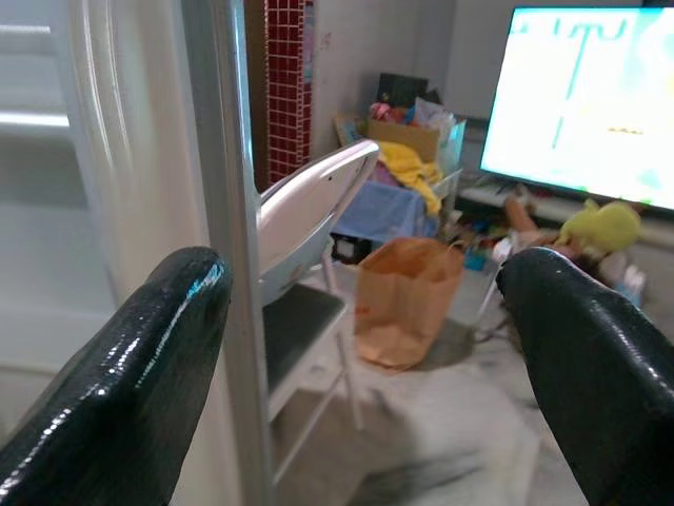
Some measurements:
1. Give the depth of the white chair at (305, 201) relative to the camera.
Depth: 578 mm.
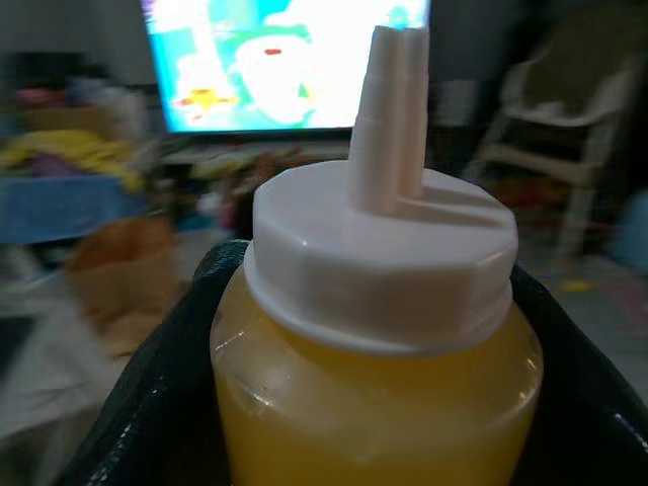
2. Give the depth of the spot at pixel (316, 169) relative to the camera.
Depth: 72 mm.
